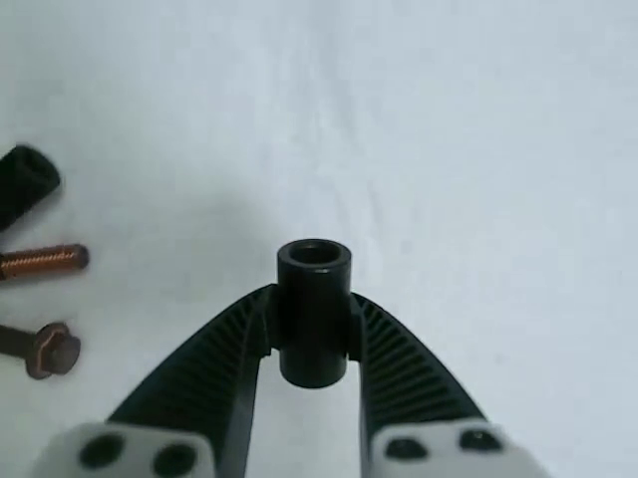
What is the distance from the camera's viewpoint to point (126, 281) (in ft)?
0.553

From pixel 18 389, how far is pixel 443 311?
0.551ft

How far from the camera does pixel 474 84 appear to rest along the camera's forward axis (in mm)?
154

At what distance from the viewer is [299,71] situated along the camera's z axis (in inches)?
6.09

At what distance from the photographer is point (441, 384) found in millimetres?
93

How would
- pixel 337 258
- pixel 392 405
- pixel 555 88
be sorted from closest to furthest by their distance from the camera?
pixel 392 405 < pixel 337 258 < pixel 555 88

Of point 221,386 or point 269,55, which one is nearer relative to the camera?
point 221,386

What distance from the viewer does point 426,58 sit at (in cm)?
15.3

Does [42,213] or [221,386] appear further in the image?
[42,213]

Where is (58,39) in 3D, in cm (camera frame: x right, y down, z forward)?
(-9.3, -6.9, 15.5)

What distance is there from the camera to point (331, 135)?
15.8cm

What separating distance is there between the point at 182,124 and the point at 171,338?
7.9cm

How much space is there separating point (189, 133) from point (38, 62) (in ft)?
0.190

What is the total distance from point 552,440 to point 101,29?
8.75 inches

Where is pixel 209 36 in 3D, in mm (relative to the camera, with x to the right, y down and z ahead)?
(-40, -69, 154)

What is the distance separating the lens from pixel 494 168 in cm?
15.8

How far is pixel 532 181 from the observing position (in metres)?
0.158

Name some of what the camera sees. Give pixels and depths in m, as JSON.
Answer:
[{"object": "upright black sleeve", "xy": [314, 310], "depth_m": 0.121}]
